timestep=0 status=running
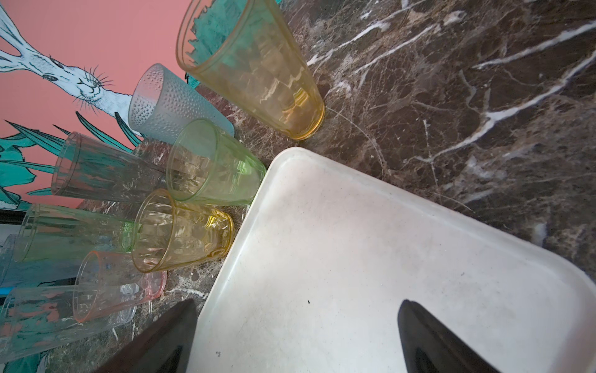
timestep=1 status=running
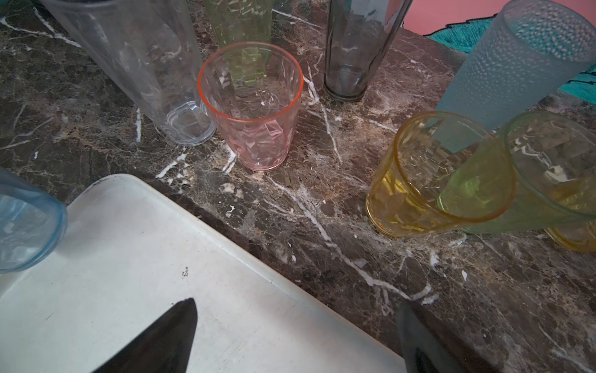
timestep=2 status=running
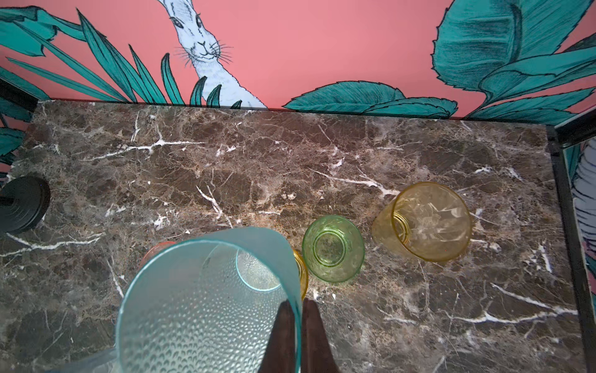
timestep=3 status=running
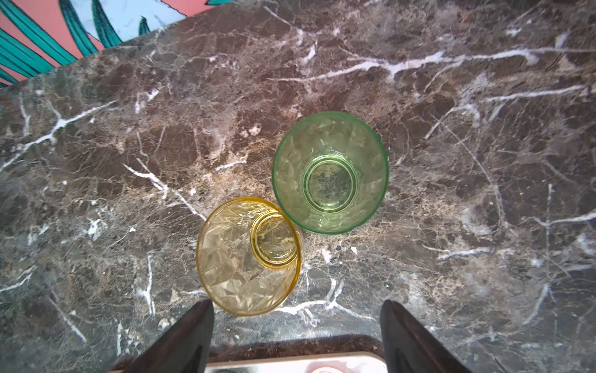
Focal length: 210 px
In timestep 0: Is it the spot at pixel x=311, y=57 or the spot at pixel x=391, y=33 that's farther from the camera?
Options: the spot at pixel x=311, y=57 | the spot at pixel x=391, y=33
the spot at pixel x=311, y=57

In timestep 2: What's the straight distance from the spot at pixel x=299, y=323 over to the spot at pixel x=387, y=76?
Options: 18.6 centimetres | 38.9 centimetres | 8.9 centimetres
38.9 centimetres

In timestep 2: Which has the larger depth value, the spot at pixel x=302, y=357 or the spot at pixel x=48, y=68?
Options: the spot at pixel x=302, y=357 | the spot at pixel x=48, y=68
the spot at pixel x=48, y=68

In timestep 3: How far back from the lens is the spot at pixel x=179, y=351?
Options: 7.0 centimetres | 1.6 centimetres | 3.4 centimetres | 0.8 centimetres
7.0 centimetres

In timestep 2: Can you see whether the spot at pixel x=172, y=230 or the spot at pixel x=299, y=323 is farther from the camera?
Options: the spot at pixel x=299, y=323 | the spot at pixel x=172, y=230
the spot at pixel x=172, y=230

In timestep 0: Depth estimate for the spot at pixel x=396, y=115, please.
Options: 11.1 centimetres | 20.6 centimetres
20.6 centimetres

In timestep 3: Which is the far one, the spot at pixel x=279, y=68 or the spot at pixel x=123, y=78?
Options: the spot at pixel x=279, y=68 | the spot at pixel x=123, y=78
the spot at pixel x=123, y=78

